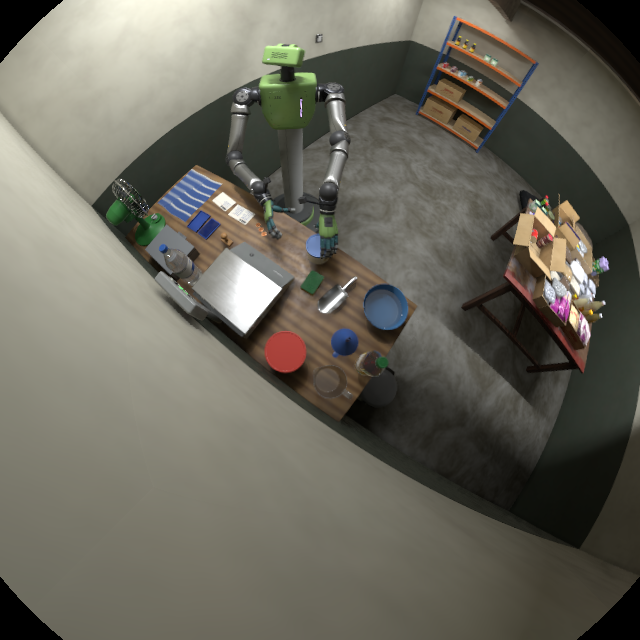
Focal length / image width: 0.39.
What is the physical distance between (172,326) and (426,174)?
9.672ft

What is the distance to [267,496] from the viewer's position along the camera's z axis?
0.520 ft

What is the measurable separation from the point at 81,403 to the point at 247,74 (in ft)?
6.519

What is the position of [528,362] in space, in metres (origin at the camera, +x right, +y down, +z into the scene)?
(2.197, 0.448, 1.927)

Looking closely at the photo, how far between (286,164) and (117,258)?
4.134 feet

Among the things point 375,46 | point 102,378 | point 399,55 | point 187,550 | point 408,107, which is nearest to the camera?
point 187,550

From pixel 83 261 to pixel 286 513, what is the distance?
44.3 cm

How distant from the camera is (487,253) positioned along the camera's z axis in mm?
2146

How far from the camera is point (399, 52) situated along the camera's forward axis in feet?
5.995

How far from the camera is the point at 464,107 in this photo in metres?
2.085

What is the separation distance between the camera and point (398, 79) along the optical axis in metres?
2.443

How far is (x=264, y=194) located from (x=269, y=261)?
299mm

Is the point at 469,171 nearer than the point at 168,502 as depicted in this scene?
No

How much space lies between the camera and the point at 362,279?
1085 millimetres

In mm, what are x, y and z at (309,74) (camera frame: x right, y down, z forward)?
(-53, -1228, 800)

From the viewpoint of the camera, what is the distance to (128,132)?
29.64 inches

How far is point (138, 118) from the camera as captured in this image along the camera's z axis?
29.06 inches

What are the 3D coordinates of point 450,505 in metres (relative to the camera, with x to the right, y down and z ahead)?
(0.408, 0.579, 0.542)

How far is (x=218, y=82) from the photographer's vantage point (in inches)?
36.93

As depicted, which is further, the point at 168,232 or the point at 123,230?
the point at 123,230

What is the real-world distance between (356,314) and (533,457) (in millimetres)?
2794

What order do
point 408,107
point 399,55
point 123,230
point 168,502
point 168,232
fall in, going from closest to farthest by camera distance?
point 168,502 < point 168,232 < point 123,230 < point 399,55 < point 408,107

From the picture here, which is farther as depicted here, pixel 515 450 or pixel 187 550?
pixel 515 450
